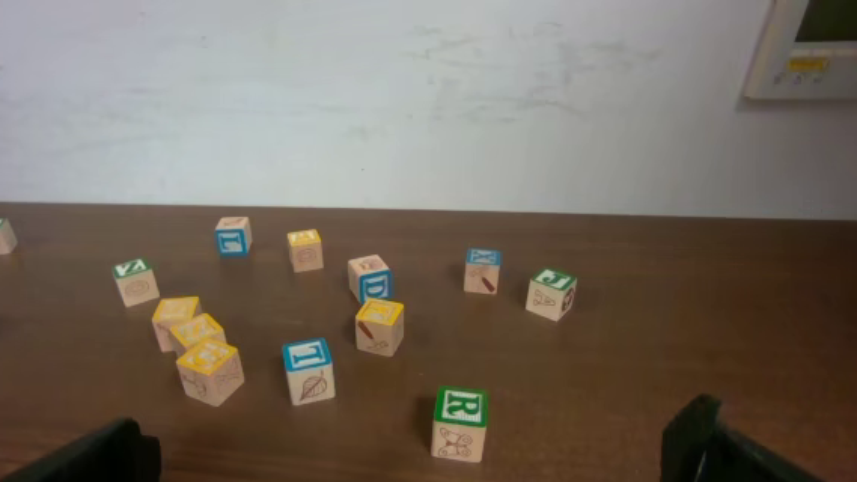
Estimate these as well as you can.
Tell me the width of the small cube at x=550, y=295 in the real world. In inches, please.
1.5 in
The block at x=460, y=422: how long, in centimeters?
4.2 cm
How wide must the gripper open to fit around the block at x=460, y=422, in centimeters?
2.9 cm
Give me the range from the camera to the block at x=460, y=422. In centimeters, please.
28.0 cm
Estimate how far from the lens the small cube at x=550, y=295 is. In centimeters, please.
40.7 cm
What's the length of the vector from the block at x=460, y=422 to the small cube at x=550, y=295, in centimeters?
17.2 cm
